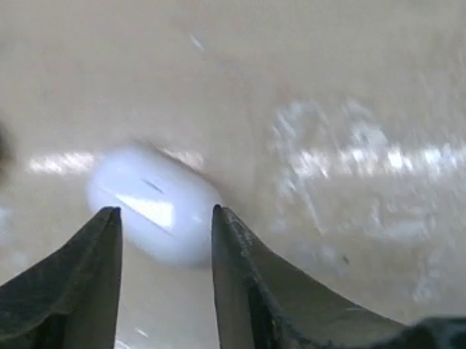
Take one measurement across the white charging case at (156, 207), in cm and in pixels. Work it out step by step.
True size ≈ 4.0 cm
Opposite edges: (132, 243), (184, 166)
Apparent size = √((184 − 132)² + (243 − 166)²) = 93 px
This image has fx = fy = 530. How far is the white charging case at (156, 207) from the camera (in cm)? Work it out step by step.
Depth = focal length × true size ÷ apparent size = 530 × 4.0 ÷ 93 = 22.8 cm
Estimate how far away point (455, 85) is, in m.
0.207
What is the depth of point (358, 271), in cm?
21.2
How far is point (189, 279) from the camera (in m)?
0.236
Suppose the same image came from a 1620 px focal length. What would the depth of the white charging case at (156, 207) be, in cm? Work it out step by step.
Depth = focal length × true size ÷ apparent size = 1620 × 4.0 ÷ 93 = 69.7 cm
